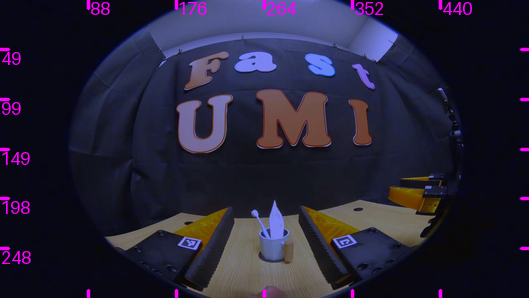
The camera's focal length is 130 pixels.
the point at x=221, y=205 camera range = 56.3 centimetres
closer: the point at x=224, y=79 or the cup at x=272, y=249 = The cup at x=272, y=249
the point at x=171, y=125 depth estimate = 54.5 centimetres
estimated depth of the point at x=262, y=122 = 58.9 centimetres
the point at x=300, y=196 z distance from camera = 60.1 centimetres
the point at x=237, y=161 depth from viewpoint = 57.4 centimetres
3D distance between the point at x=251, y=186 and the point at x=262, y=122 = 33.7 centimetres
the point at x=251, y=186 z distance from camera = 57.9 centimetres
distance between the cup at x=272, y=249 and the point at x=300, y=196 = 37.7 centimetres
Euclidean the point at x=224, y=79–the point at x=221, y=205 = 73.1 centimetres
